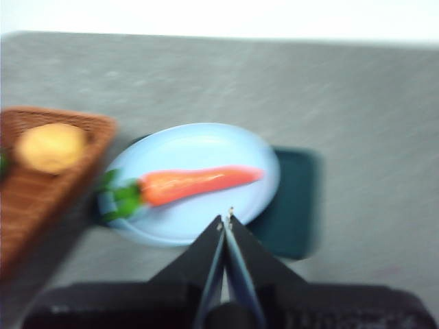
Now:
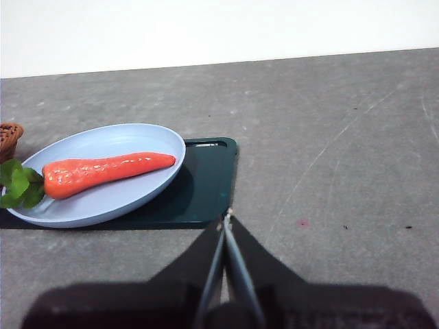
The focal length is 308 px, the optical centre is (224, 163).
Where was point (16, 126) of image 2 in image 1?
[110, 121]
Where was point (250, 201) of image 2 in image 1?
[340, 233]
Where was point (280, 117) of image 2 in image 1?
[365, 127]
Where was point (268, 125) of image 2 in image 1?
[352, 136]
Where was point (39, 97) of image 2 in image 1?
[108, 64]
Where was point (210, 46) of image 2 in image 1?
[285, 20]
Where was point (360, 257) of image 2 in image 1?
out of view
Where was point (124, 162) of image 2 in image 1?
[218, 176]
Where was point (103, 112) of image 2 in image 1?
[177, 94]
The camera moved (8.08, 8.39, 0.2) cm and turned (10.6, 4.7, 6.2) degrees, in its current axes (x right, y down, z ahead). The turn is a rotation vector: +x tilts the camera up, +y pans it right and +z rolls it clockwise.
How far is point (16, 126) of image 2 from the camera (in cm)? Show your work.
Match in image 1: (110, 121)
Lens distortion: small
With the camera's turn undone = (110, 121) rotated by (-10.6, -4.7, -6.2) degrees = (80, 192)
Parallax in y = 192 - 126 = 66 px
Pixels from centre = 192 - 163 = 29 px
Depth = (focal length * move down - pixels from centre * move ahead) / parallax = (308 * 8.39 - 29 * 0.2) / 66 = (2584.12 - 5.8) / 66 = 2578.32 / 66 = 39.1 cm
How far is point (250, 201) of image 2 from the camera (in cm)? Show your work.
Match in image 1: (340, 233)
Lens distortion: small
With the camera's turn undone = (340, 233) rotated by (-10.6, -4.7, -6.2) degrees = (328, 281)
Parallax in y = 281 - 201 = 80 px
Pixels from centre = 281 - 163 = 118 px
Depth = (focal length * move down - pixels from centre * move ahead) / parallax = (308 * 8.39 - 118 * 0.2) / 80 = (2584.12 - 23.6) / 80 = 2560.52 / 80 = 32.0 cm
